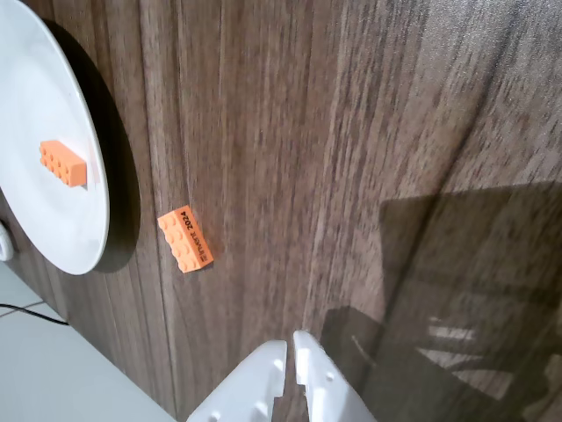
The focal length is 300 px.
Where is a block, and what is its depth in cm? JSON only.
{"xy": [186, 238], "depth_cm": 16.3}
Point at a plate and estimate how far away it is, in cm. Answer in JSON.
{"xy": [44, 79], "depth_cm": 20.6}
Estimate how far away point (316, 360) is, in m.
0.088
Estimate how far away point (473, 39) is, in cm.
7.6
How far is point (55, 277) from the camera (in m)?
0.368
